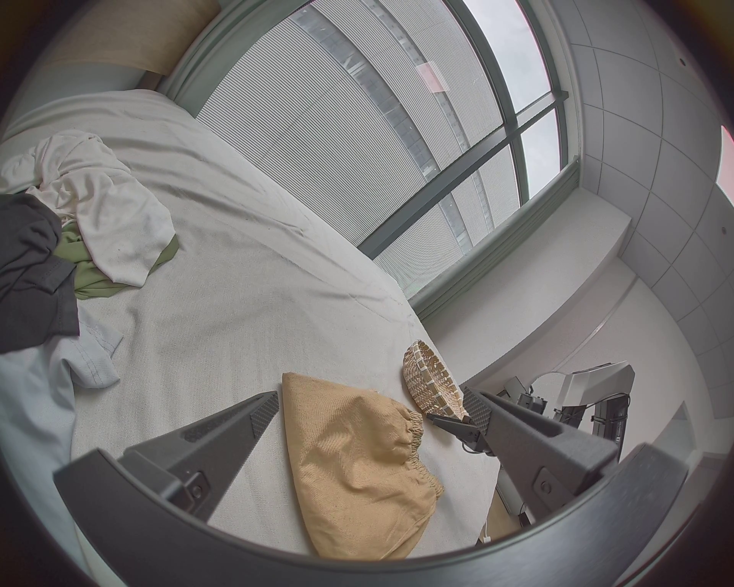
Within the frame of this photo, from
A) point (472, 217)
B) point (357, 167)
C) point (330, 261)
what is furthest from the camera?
point (472, 217)

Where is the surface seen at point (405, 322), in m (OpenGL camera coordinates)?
(0.194, -0.142, -0.960)

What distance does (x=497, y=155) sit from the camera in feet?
3.93

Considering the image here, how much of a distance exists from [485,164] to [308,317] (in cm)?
169.4

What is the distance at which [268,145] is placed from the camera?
82.1cm

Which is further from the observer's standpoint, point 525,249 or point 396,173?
point 525,249

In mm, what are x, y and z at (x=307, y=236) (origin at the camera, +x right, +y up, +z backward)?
(-209, 203, -674)

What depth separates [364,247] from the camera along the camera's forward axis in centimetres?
146.2

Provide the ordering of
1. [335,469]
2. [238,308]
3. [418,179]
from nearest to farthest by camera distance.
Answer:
[335,469]
[238,308]
[418,179]

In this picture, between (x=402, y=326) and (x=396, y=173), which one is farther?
(x=396, y=173)

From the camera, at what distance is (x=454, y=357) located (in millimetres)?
1829

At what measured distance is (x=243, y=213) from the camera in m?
0.42

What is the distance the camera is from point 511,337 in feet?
5.17

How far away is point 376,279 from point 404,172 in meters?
0.78

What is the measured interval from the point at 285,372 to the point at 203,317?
13.4 centimetres

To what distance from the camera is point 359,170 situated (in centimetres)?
110.1

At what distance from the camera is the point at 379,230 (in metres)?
1.43

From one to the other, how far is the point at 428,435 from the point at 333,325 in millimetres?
353

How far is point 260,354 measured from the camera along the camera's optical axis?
0.25m

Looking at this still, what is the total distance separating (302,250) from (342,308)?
21.0cm

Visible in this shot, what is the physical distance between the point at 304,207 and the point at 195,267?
84.0cm

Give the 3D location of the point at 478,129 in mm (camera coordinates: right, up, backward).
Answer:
(837, 1231, -1093)

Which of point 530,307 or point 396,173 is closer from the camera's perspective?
point 396,173
